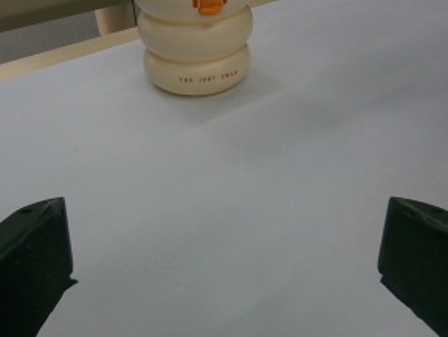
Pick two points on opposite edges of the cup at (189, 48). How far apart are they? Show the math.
Physical span ≈ 9.1 cm
Edge pixels: (144, 48), (247, 48)
Span in the image = 247 − 144 = 103 px
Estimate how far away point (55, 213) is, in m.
0.083
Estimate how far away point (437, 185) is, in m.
0.222
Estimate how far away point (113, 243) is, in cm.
20.0
